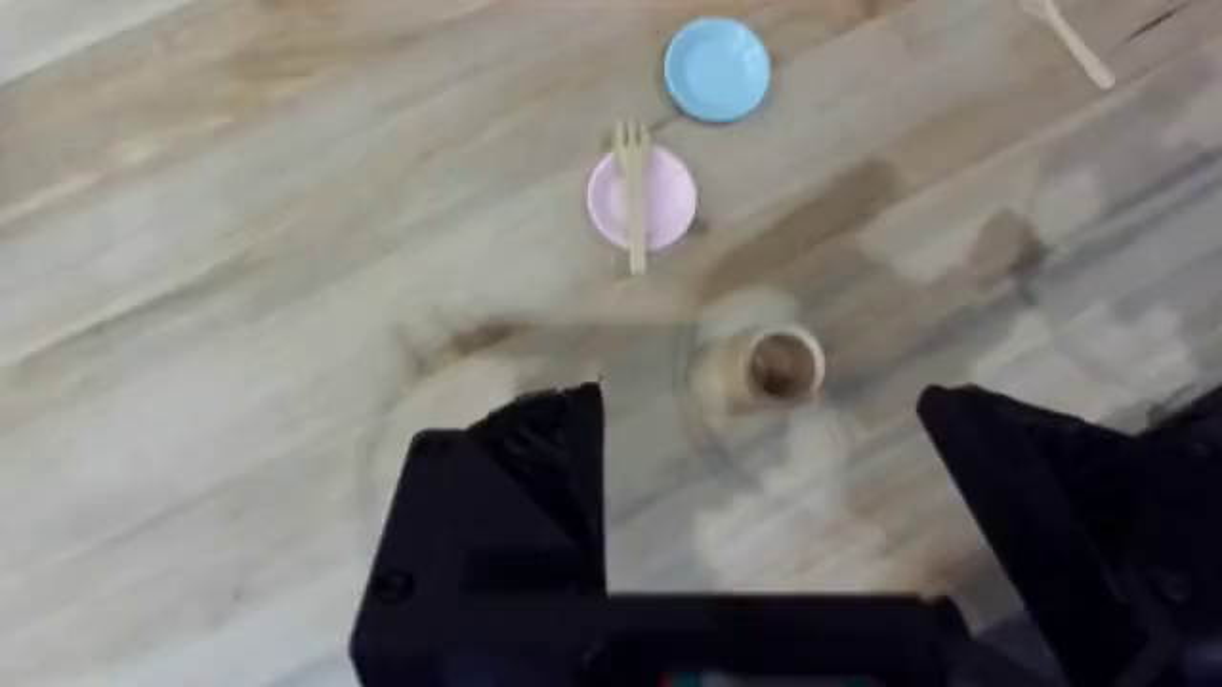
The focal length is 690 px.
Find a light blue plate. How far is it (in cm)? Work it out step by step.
Pixel: (718, 65)
Opposite edges: (665, 69), (770, 69)
Size in pixels = 770 - 665 = 105 px
Real size ≈ 7.8 cm
Depth = focal length × real size / size in pixels = 690 × 7.8 / 105 = 51.3 cm
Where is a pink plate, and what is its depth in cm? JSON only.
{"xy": [673, 187], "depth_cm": 50.6}
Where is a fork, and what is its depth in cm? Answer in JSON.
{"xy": [634, 144], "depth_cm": 50.1}
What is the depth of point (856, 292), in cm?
51.9
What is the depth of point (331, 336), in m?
0.486
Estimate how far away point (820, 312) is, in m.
0.516
